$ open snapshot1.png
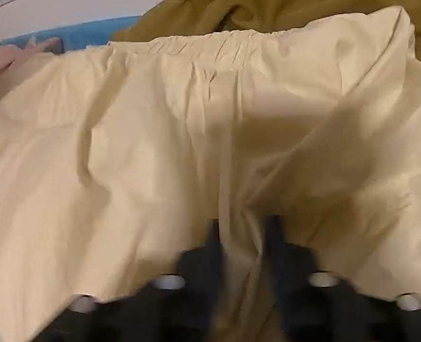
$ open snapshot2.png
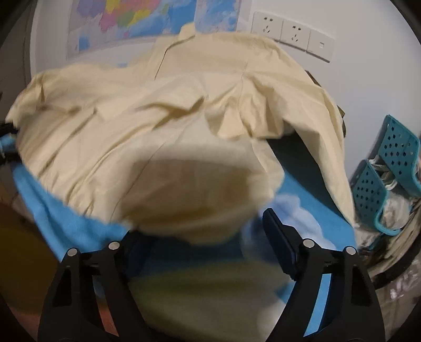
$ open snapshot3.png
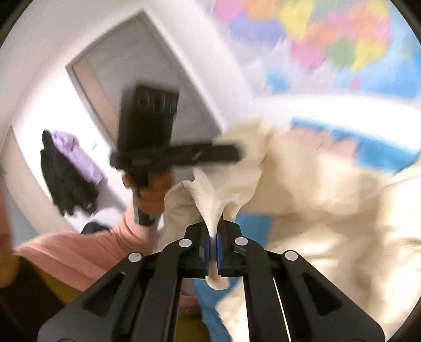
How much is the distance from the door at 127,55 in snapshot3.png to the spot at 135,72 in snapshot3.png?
About 0.195 meters apart.
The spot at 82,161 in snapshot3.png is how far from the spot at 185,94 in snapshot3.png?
About 1.080 meters apart.
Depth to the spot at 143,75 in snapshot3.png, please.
Roughly 1.097 meters from the viewpoint.
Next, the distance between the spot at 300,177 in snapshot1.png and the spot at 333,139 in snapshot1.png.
About 0.024 meters.
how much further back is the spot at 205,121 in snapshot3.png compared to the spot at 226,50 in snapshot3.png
It's 0.695 meters deeper.
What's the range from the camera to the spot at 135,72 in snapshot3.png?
Looks like 1.066 meters.
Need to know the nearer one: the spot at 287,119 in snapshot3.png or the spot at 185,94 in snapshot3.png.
The spot at 287,119 in snapshot3.png is nearer the lens.
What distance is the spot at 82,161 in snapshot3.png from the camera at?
I'd estimate 1.132 meters.
